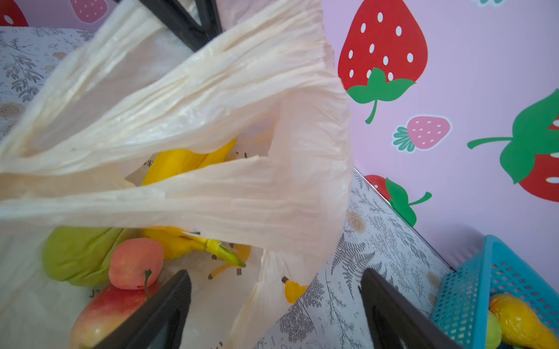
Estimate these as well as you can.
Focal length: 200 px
The correct sideways move for the gripper to avoid the apple seen at column 133, row 263 is to the right.
Decreasing the gripper's distance from the green fruit seen at column 78, row 257 requires a lateral move to the left.
